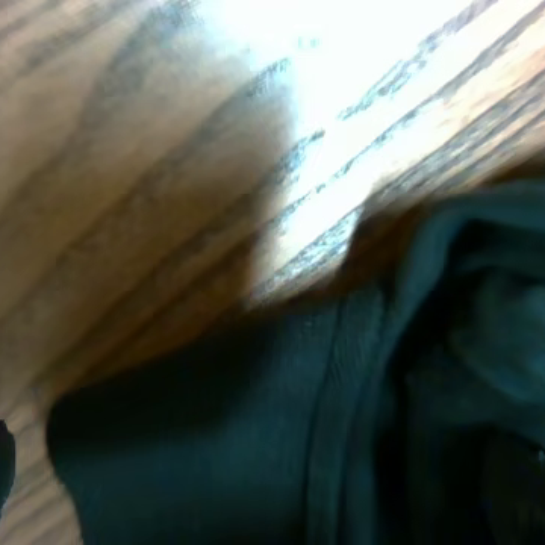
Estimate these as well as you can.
Operator: Fingertips: closer than 0.8 centimeters to the black fabric located at (295, 433)?
(a) Yes
(b) No
Robot: (b) No
